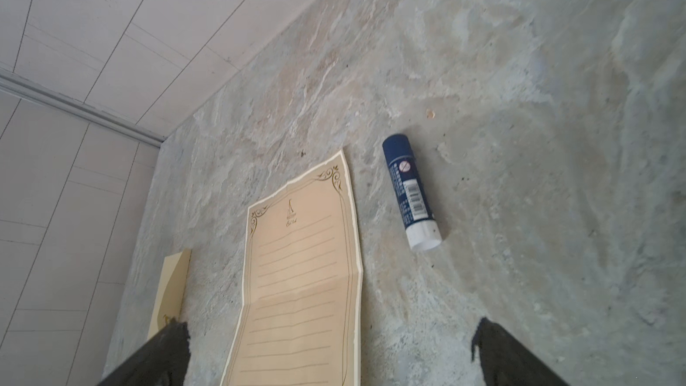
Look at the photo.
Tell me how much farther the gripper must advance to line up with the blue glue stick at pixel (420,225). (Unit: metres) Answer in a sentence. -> Along the gripper's pointing direction, the blue glue stick at pixel (420,225) lies ahead of the fingertips by 0.123 m.
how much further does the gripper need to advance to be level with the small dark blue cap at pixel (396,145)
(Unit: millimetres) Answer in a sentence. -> The remaining forward travel before the fingers are even with the small dark blue cap at pixel (396,145) is 185 mm.
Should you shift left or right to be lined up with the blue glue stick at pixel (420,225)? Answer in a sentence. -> Aligning the TCP with the blue glue stick at pixel (420,225) requires a shift to the right.
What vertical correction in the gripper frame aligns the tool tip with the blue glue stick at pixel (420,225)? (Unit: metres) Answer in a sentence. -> The up/down offset of the blue glue stick at pixel (420,225) from the tool axis, in the gripper's frame, is 0.049 m down.
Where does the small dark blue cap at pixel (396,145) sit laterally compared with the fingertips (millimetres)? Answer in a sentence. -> Lining my fingers up with the small dark blue cap at pixel (396,145) takes a sideways move of 62 mm to the right.
